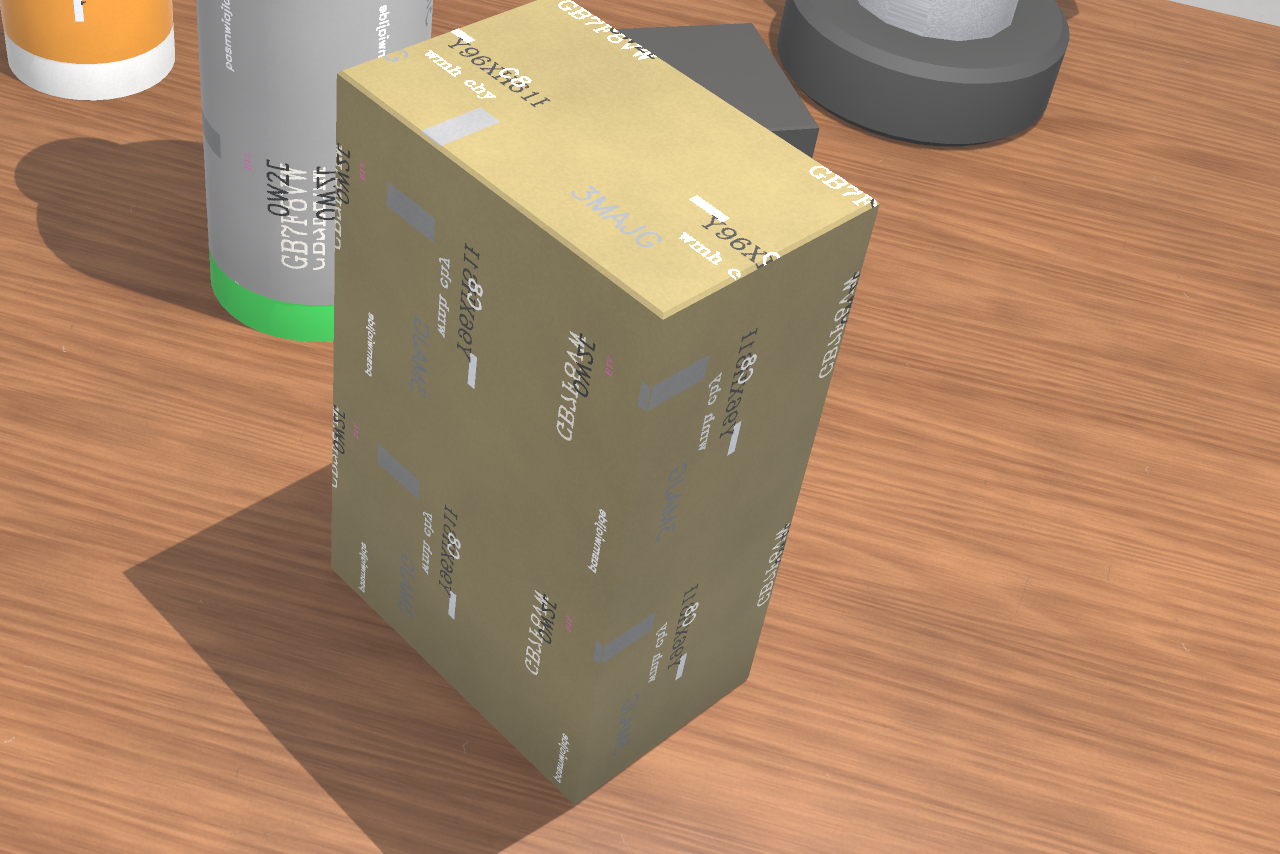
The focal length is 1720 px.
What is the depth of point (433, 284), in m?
0.370
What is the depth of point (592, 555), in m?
0.369
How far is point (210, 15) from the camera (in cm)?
47.1
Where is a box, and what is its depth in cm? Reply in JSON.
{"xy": [575, 373], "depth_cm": 34.5}
